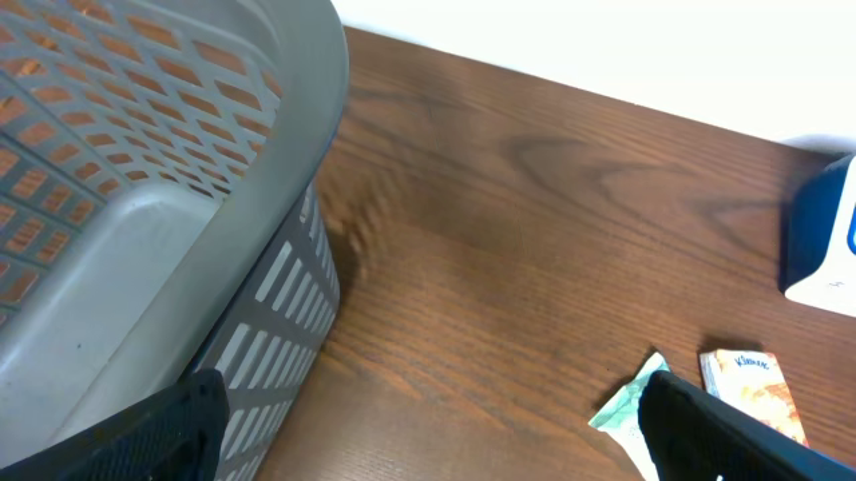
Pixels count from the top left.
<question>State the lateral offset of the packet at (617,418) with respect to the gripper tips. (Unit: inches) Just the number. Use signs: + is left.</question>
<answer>-6.1</answer>
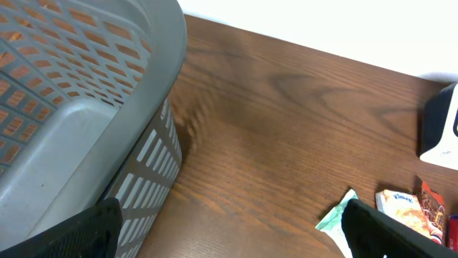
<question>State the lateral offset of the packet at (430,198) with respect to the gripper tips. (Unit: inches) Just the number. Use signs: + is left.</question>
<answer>-11.9</answer>
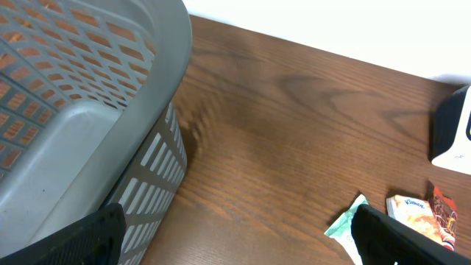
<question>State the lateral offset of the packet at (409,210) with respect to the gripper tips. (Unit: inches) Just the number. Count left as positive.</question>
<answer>-9.5</answer>
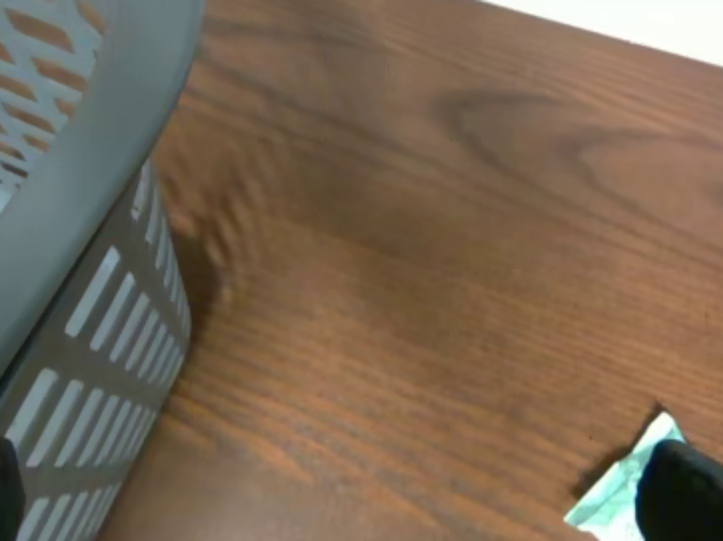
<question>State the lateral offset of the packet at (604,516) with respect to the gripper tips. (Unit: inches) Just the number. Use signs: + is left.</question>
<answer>-5.8</answer>
